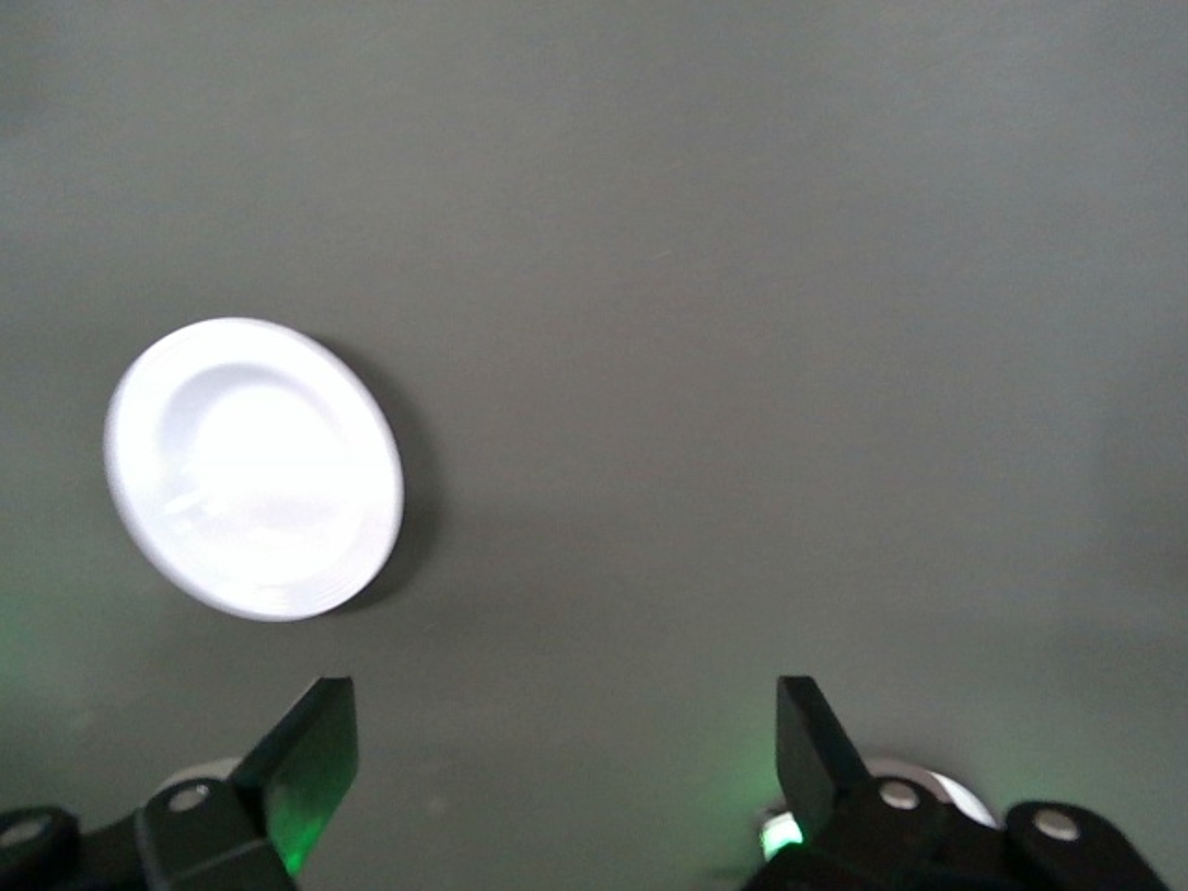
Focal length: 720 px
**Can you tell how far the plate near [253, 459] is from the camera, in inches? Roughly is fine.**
21in.

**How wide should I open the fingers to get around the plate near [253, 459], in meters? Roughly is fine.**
0.22m.

